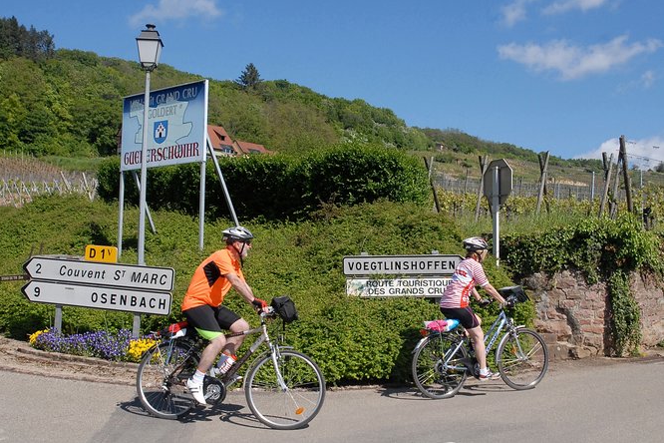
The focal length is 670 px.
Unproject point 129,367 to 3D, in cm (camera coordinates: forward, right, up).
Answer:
(854, -259, -187)

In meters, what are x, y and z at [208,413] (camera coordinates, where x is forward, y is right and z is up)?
(6.80, -1.25, -1.95)

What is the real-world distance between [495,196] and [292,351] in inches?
222

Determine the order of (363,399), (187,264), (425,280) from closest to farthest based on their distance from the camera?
(363,399) → (425,280) → (187,264)

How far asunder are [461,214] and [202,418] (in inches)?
452

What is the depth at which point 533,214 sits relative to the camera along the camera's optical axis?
47.7 ft

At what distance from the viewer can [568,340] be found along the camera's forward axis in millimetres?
11386

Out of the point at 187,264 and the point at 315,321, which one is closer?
the point at 315,321

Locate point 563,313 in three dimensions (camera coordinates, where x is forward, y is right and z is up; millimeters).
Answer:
(11464, 3979, -1583)

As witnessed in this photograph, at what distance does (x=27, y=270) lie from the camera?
931 centimetres

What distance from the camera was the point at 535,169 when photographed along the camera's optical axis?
215 ft

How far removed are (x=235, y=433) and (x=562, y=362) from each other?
19.9 feet

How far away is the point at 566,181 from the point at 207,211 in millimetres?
23064

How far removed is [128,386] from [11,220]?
589 inches

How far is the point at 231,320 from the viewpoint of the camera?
21.7ft

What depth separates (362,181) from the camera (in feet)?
49.8

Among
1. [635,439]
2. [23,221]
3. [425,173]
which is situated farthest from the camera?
[23,221]

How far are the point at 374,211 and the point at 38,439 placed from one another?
8.90m

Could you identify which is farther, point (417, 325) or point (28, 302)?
point (28, 302)

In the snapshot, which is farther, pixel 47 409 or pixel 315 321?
pixel 315 321

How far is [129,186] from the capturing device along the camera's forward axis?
22807mm

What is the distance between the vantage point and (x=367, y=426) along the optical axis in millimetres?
6489

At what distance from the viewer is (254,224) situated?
17.1m
